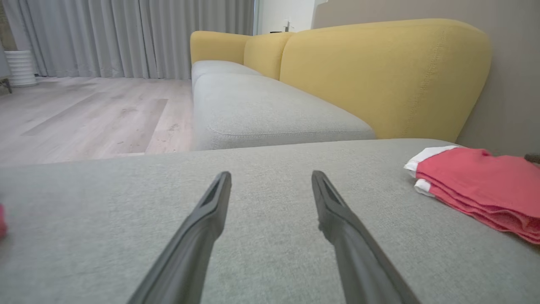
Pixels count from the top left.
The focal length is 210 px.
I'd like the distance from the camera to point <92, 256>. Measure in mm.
146 mm
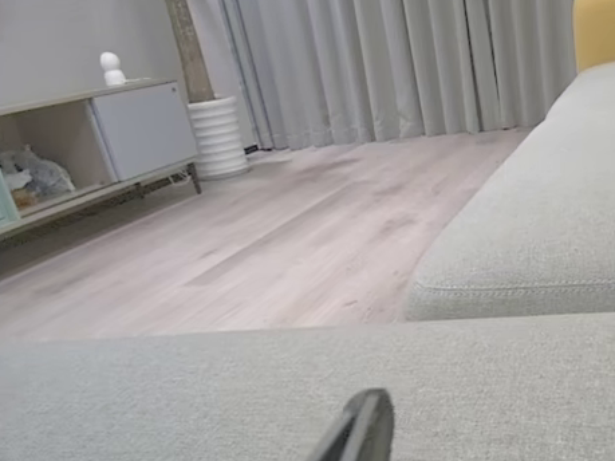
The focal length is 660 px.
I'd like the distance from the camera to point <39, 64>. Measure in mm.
3120 mm
